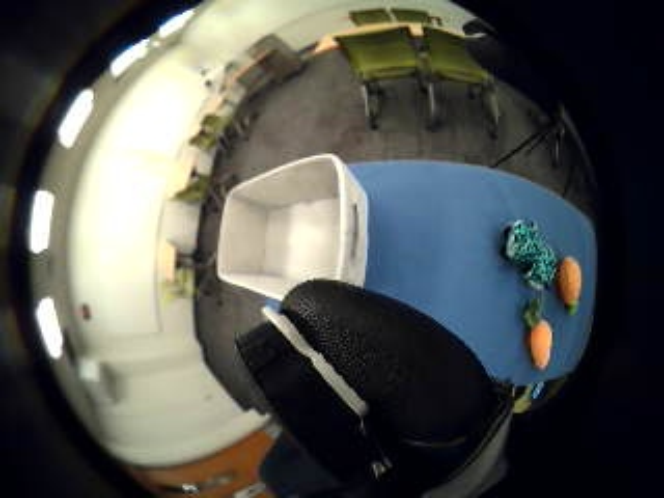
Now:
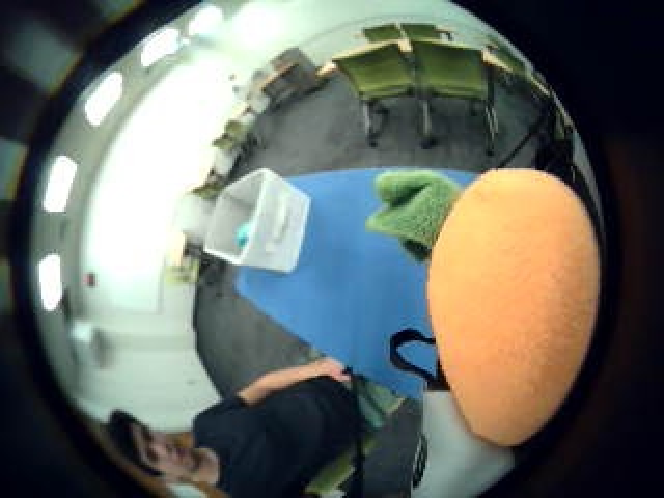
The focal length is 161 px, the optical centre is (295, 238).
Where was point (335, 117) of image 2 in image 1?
[324, 101]
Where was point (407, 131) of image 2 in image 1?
[409, 113]
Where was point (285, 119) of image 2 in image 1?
[266, 107]
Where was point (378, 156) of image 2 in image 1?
[384, 139]
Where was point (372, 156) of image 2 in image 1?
[376, 139]
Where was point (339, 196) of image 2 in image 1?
[409, 197]
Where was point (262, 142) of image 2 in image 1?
[244, 134]
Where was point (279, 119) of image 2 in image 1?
[258, 108]
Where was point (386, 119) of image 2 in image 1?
[383, 100]
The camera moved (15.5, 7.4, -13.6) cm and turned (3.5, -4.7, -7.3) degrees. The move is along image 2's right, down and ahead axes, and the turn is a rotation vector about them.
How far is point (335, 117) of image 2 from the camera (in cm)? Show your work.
In image 1: (324, 101)
Lens distortion: too large to triangulate
Depth by eye ≈ 166.5 cm
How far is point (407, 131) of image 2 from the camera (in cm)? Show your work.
In image 1: (409, 113)
Lens distortion: too large to triangulate
Depth by eye ≈ 102.6 cm
